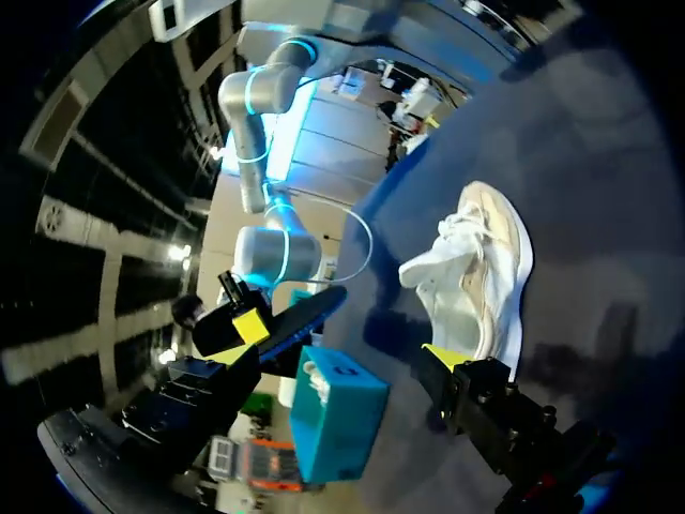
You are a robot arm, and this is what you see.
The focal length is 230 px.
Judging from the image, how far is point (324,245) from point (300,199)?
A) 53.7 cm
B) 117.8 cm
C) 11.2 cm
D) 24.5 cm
A)
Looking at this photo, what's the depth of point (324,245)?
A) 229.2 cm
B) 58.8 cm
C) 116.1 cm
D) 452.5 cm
A)
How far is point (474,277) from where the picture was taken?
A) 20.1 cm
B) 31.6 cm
A)
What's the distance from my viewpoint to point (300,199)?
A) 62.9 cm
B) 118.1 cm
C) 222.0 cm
C)
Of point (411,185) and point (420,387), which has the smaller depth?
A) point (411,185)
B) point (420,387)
B)
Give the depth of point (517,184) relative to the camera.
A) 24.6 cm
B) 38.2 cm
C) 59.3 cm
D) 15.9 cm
A)
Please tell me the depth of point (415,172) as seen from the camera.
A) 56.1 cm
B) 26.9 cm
A)
